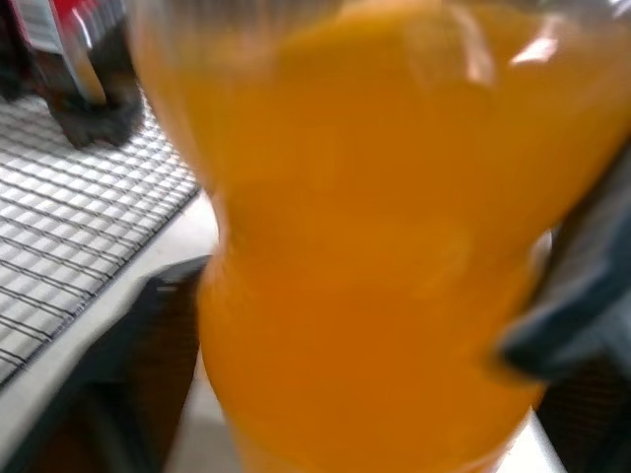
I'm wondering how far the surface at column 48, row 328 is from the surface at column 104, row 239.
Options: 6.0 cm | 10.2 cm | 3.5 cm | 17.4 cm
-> 6.0 cm
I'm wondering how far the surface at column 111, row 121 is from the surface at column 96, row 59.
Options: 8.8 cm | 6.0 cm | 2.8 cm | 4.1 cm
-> 4.1 cm
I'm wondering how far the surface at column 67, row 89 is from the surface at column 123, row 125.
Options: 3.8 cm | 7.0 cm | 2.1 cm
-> 3.8 cm
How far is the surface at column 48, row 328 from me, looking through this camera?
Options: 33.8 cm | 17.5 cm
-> 17.5 cm
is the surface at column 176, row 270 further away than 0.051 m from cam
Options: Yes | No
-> Yes
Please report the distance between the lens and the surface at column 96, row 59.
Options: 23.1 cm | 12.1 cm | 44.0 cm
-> 23.1 cm
